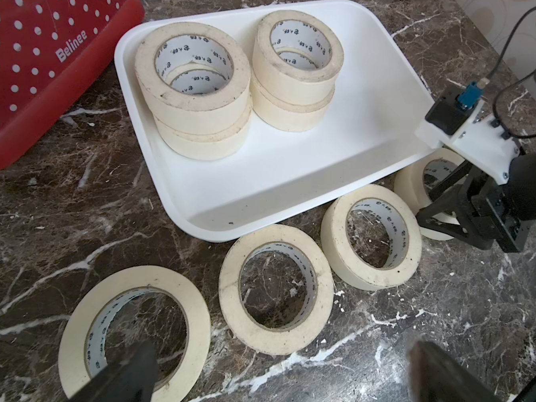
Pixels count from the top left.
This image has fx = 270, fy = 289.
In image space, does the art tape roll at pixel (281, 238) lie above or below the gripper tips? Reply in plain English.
In the image, the art tape roll at pixel (281, 238) is above the gripper tips.
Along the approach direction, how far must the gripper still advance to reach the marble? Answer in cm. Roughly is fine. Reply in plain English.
Only counting the approach direction, the marble is forward of the fingertip plane by 16 cm.
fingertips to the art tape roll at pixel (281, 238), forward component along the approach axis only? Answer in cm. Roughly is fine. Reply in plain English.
The approach depth from the fingertips to the art tape roll at pixel (281, 238) is about 17 cm.
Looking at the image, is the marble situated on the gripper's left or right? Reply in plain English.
To bring the tool in line with the marble, nudge it left.
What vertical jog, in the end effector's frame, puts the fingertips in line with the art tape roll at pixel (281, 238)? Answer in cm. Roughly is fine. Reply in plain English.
The up/down move of the end effector in its own frame that lines it up with the art tape roll at pixel (281, 238) is 7 cm down.
